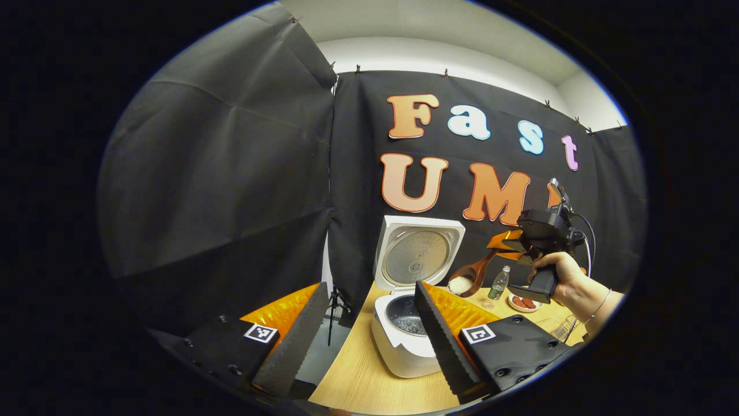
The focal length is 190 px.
By my estimate, the spot at pixel <450, 255> is 49.2 cm from the camera.
By my estimate, the spot at pixel <429, 273> is 50.7 cm from the camera.
By my estimate, the spot at pixel <465, 292> is 33.3 cm from the camera.
By my estimate, the spot at pixel <368, 290> is 112.1 cm from the camera.
